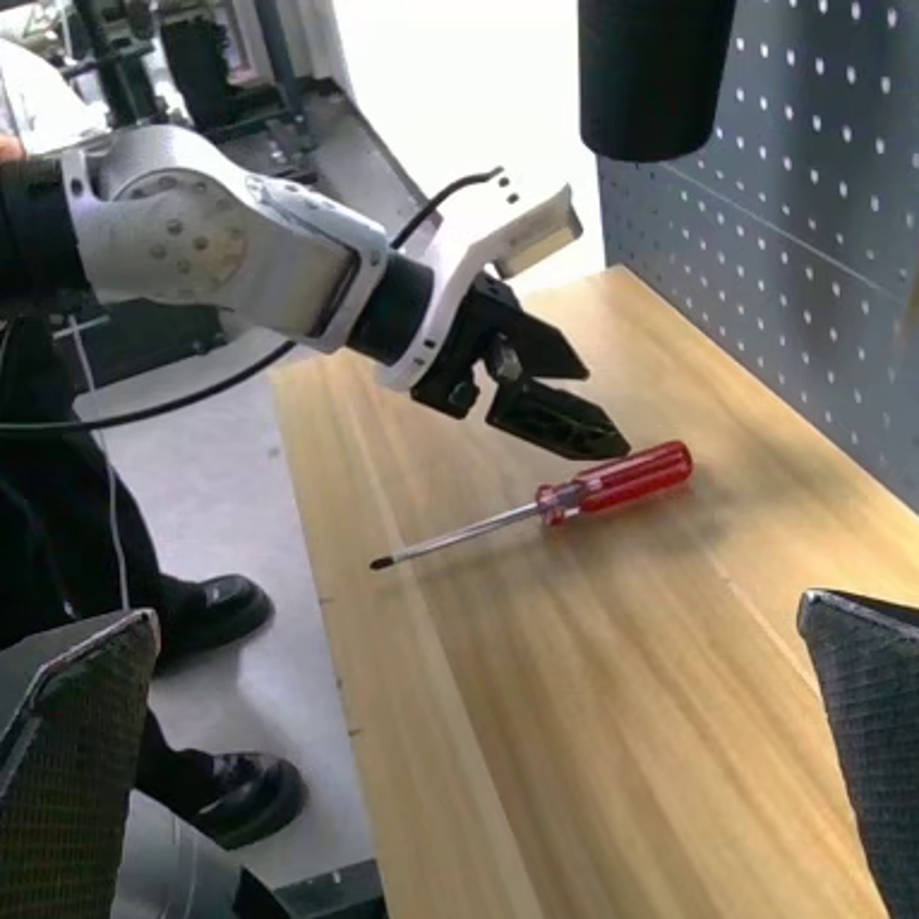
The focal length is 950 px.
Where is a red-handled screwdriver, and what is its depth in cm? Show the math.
Pixel: (656, 469)
Opposite edges: (370, 568), (690, 457)
Span in the image = sqrt((690 - 370)**2 + (568 - 457)**2) = 339 px
Real span ~ 17.6 cm
Distance from the camera = focal length * real span / span in the image = 950 * 17.6 / 339 = 49.3 cm
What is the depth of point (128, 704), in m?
0.095
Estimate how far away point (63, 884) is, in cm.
7.5
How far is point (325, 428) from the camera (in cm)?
62.6
